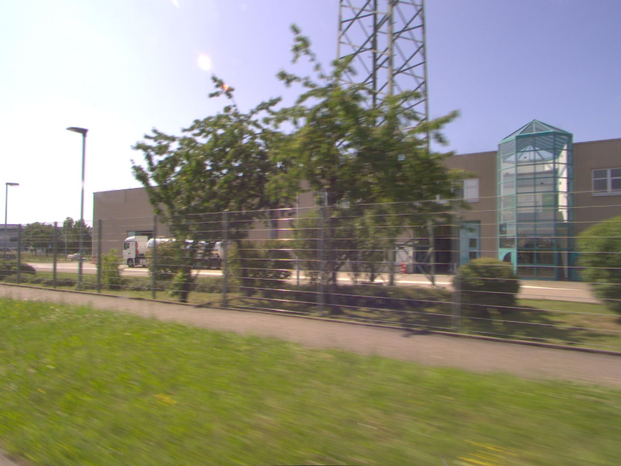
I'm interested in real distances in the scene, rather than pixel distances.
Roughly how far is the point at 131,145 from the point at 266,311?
5.56m

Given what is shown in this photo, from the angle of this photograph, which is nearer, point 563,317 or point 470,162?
point 563,317

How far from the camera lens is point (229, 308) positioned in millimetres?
10154

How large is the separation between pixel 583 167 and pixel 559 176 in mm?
5370

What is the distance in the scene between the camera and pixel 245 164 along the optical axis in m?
10.7

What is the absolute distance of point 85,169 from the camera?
1230 cm

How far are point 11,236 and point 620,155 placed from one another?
37453 millimetres

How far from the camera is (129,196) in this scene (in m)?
54.5

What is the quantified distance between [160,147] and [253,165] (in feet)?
8.33

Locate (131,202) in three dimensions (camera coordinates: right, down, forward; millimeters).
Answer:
(-25198, -4189, 54156)

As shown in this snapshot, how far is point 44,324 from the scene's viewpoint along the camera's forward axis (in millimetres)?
6454

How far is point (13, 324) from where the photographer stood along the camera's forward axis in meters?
6.58

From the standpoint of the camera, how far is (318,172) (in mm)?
9941

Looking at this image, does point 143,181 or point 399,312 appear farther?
point 143,181

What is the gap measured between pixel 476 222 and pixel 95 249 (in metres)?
30.2

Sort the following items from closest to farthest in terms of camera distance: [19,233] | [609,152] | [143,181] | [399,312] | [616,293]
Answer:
[616,293]
[399,312]
[143,181]
[19,233]
[609,152]

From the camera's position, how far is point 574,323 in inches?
287

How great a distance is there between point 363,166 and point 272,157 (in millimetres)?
3980

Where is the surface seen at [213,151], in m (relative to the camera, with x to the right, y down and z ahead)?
(-2.82, -2.27, 11.17)

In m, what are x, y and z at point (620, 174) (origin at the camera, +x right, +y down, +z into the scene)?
(23.19, -4.20, 28.28)

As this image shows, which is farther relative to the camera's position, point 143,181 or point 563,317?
point 143,181

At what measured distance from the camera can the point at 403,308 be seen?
370 inches

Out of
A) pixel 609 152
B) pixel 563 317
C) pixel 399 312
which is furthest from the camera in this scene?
pixel 609 152
